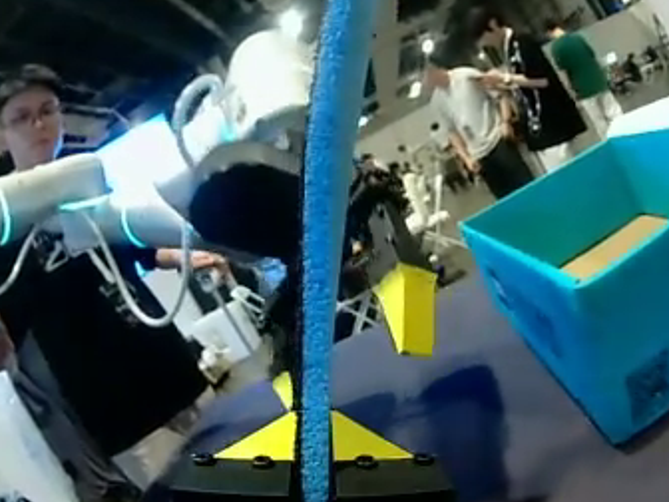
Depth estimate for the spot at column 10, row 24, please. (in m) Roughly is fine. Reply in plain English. Roughly 3.4 m.
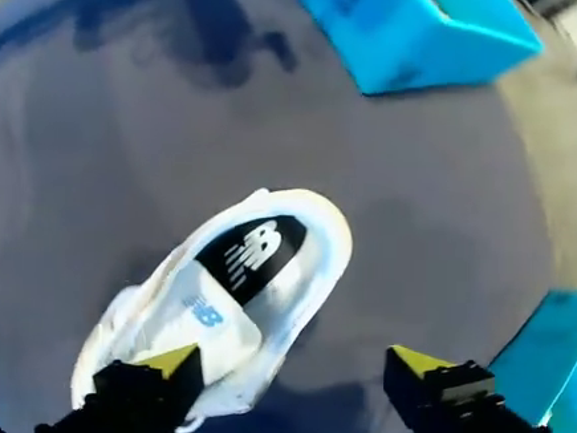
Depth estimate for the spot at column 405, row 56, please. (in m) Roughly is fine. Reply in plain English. Roughly 0.2 m.
